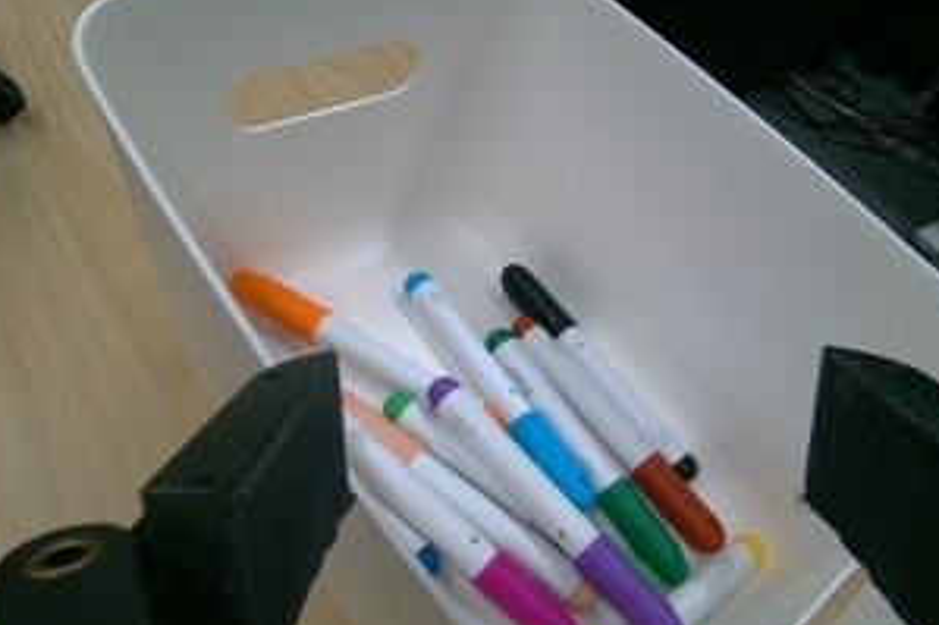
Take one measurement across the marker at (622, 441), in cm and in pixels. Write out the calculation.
Actual span ≈ 13.4 cm
Edge pixels: (517, 321), (718, 549)
Span in pixels = √((718 − 517)² + (549 − 321)²) = 304 px
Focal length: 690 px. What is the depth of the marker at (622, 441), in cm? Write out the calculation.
Distance from the camera = focal length × actual span / span in pixels = 690 × 13.4 / 304 = 30.4 cm
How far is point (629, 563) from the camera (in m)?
0.26
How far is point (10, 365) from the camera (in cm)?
27.5
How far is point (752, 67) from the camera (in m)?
1.70
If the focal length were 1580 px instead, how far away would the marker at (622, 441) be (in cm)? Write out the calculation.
Distance from the camera = focal length × actual span / span in pixels = 1580 × 13.4 / 304 = 69.6 cm
